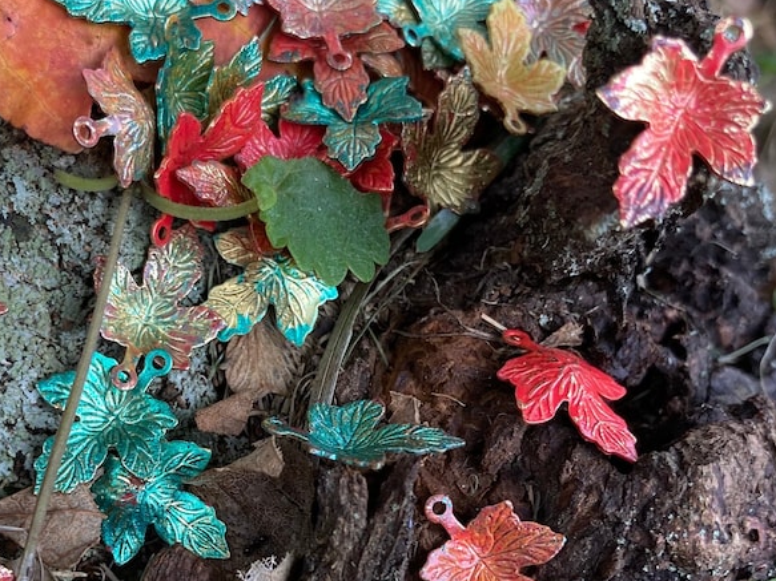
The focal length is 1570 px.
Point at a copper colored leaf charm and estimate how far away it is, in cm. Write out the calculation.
Location: (683, 121)
Opposite edges: (627, 226), (734, 20)
Size in the image = sqrt((734 - 627)^2 + (226 - 20)^2) = 232 px
Actual size: about 2.0 cm
Distance from the camera = focal length * actual size / size in the image = 1570 * 2.0 / 232 = 13.5 cm
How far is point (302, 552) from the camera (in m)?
0.144
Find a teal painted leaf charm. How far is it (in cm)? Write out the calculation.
Location: (362, 435)
Opposite edges: (265, 426), (461, 443)
Size in the image = sqrt((461 - 265)^2 + (443 - 426)^2) = 197 px
Actual size: about 1.8 cm
Distance from the camera = focal length * actual size / size in the image = 1570 * 1.8 / 197 = 14.3 cm
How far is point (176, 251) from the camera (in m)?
0.145
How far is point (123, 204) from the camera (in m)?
0.144
